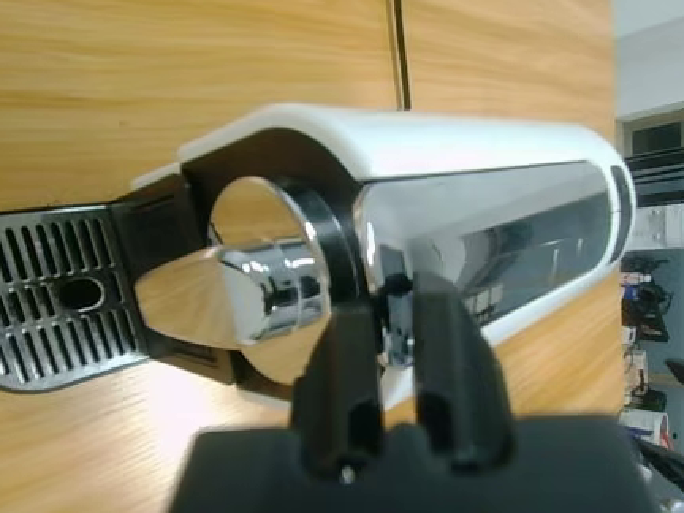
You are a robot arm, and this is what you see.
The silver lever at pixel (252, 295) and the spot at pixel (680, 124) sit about two hundred fifty-eight centimetres from each other.
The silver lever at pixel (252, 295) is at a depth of thirteen centimetres.
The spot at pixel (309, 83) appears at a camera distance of thirty-eight centimetres.
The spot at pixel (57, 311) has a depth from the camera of twenty-four centimetres.
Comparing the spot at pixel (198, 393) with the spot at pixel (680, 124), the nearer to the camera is the spot at pixel (198, 393).
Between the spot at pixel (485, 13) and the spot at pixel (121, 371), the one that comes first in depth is the spot at pixel (121, 371).
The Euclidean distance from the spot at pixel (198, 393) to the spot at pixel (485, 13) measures fifty-one centimetres.
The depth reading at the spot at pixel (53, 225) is twenty-four centimetres.
